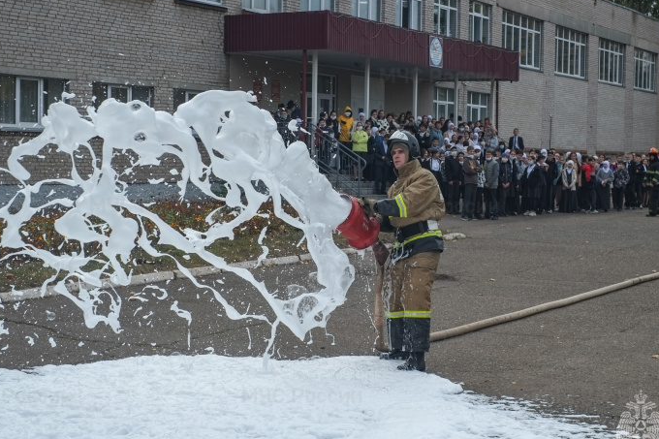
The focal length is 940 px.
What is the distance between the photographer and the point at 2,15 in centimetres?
2077

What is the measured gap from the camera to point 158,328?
10087 mm

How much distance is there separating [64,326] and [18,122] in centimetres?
1267

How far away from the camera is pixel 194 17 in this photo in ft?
83.4

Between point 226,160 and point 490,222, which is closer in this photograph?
point 226,160

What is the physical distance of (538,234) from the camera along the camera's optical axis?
21293 mm

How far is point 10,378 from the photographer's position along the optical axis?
7.62 metres

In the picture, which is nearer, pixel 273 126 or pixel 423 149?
pixel 273 126

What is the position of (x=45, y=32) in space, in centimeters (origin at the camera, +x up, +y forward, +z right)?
(428, 2166, -651)

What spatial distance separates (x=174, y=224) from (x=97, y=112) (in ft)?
29.8

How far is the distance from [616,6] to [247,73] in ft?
99.6

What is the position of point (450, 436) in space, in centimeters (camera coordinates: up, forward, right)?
(-144, 623, 80)

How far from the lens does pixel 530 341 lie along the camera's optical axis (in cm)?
954

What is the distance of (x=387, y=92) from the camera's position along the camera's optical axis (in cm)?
3374

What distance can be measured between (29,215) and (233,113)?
73.2 inches

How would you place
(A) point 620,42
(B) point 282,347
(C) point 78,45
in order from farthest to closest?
(A) point 620,42 → (C) point 78,45 → (B) point 282,347

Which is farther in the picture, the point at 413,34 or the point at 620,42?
the point at 620,42

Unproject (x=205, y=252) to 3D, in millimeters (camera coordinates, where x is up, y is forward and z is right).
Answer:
(-258, 7385, -967)

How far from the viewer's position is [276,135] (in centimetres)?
735

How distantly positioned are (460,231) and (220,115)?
14526 millimetres

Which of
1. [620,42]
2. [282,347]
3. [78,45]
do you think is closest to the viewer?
[282,347]

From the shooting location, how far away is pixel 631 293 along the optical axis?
496 inches

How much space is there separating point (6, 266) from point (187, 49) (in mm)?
13296
